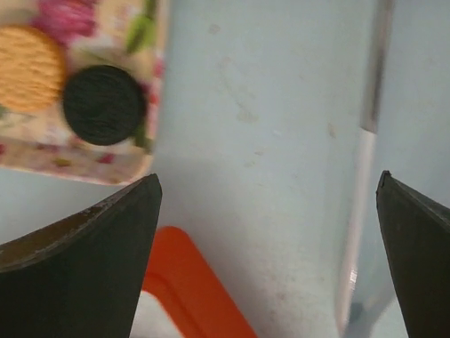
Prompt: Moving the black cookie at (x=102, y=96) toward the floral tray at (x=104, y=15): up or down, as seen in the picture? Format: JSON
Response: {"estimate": "up"}

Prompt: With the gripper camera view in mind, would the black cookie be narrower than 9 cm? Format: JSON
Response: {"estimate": true}

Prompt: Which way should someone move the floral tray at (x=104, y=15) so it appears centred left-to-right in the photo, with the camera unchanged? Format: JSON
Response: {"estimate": "right"}

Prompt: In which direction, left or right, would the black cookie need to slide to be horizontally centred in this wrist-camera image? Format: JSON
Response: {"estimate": "right"}

